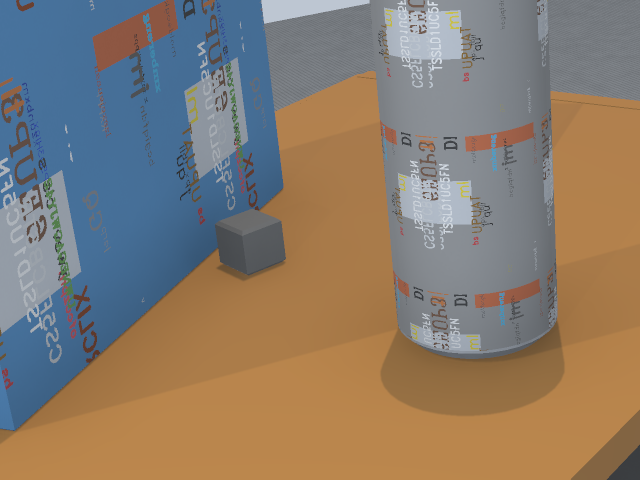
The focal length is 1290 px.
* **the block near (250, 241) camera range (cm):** 48
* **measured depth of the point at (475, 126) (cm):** 38
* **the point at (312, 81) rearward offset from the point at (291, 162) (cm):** 367
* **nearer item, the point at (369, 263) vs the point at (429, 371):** point at (429, 371)
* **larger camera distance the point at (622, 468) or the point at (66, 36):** point at (622, 468)
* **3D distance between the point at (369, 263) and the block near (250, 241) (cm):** 5
